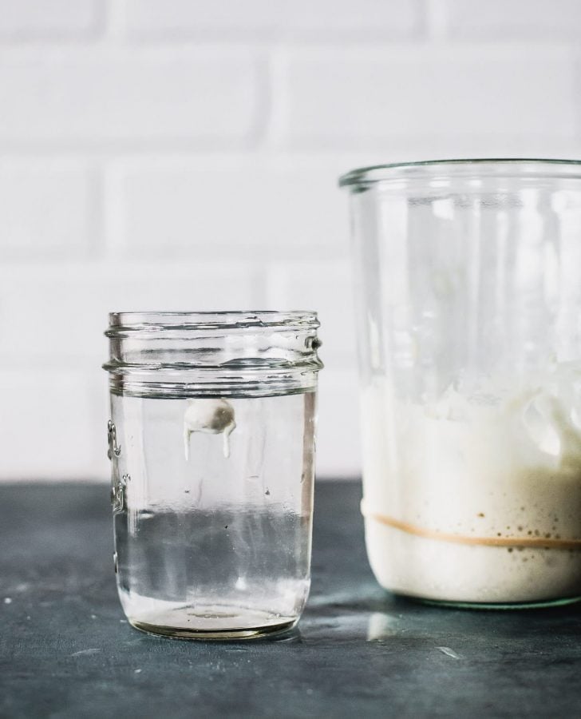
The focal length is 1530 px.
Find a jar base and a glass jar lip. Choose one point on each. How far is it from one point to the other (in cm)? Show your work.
Jar base: at (213, 632), depth ≈ 57.2 cm
Glass jar lip: at (209, 319), depth ≈ 57.2 cm
Gap in the image plane ≈ 11.7 cm
Depth gap = 57.2 − 57.2 = 0.0 cm
Distance = √(gap in the image plane² + depth gap²) = √(11.7² + 0.0²) = 11.7 cm
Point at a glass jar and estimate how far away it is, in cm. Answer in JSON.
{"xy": [211, 470], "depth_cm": 57.4}
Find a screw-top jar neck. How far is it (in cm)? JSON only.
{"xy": [213, 353], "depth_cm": 57.4}
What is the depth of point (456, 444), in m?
0.61
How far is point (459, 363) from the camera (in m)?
0.61
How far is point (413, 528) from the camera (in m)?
0.63
